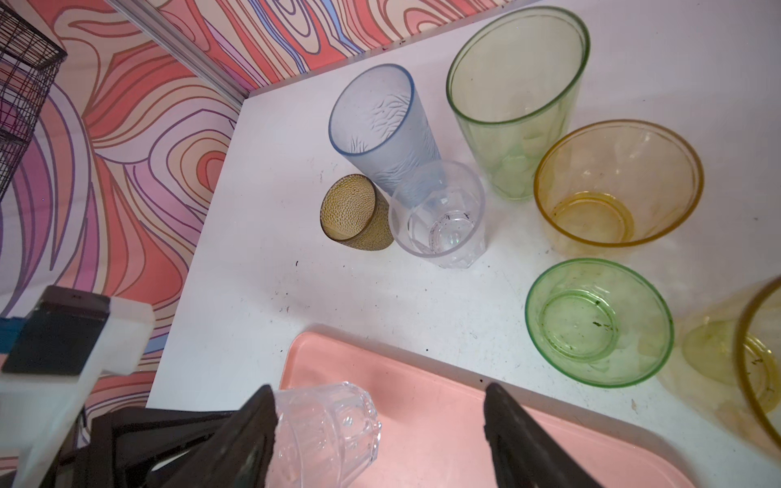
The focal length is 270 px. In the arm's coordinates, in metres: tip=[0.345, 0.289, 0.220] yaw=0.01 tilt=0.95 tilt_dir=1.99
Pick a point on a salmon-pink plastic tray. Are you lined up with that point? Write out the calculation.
Salmon-pink plastic tray: at (435, 451)
Where the gripper would land, going straight down: (478, 371)
Gap right in the picture ≈ -0.048 m
Gap up in the picture ≈ -0.066 m
Picture right, in the arm's axes = (cos(yaw), sin(yaw)) = (cos(0.01), sin(0.01)) = (1.000, 0.010)
Picture up, in the arm's axes = (-sin(yaw), cos(yaw)) = (-0.010, 1.000)
Move = gap right × picture right + gap up × picture up = -0.048 × (1.000, 0.010) + (-0.066) × (-0.010, 1.000) = (-0.047, -0.066) m
New position = tip + move = (0.345, 0.289) + (-0.047, -0.066) = (0.298, 0.223) m
Distance to move = √((-0.047)² + (-0.066)²) = 0.081 m
Lined up (within 0.02 m)? 0.081 ≥ 0.02, so no
